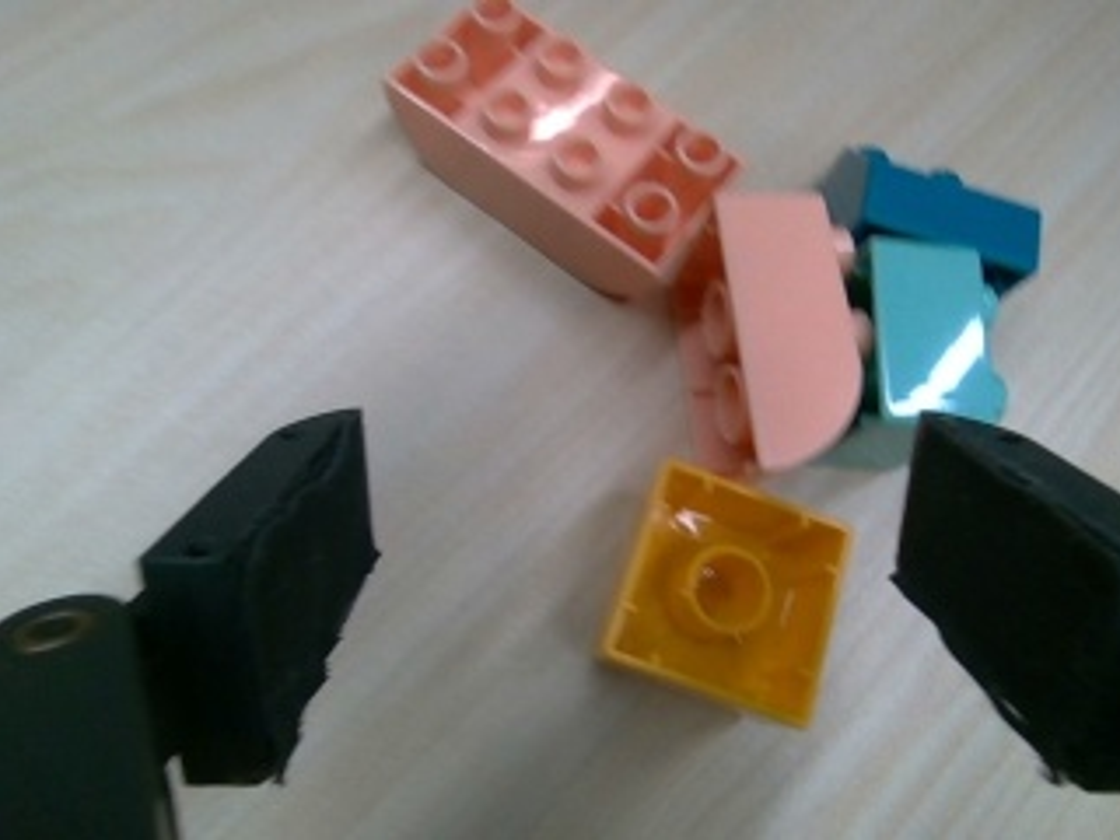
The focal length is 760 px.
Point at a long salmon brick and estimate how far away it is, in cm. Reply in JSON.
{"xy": [565, 134], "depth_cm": 14.1}
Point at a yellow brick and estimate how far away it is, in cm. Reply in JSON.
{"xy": [729, 589], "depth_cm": 11.9}
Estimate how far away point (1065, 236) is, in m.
0.170
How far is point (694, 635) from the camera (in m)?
0.116
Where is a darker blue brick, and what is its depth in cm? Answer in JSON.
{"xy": [939, 201], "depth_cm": 13.1}
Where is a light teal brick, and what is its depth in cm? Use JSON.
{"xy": [932, 330], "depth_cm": 12.2}
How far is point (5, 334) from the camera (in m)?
0.138
